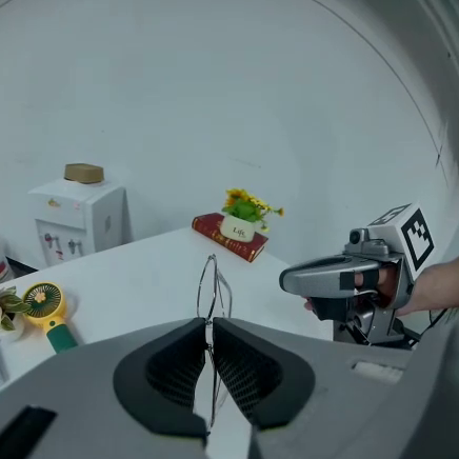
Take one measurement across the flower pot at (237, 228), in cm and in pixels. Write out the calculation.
Real size ~ 11.5 cm
Edges: (221, 224), (252, 234)
Size in pixels = sqrt((252 - 221)**2 + (234 - 224)**2) = 33 px
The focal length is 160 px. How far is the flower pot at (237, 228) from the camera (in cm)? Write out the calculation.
Distance from the camera = focal length * real size / size in pixels = 160 * 11.5 / 33 = 55.8 cm
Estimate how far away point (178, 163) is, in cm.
67.2
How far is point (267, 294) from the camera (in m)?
0.424
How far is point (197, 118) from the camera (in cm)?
58.4
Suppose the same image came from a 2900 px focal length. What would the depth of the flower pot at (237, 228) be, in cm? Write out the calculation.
Distance from the camera = focal length * real size / size in pixels = 2900 * 11.5 / 33 = 1010.6 cm
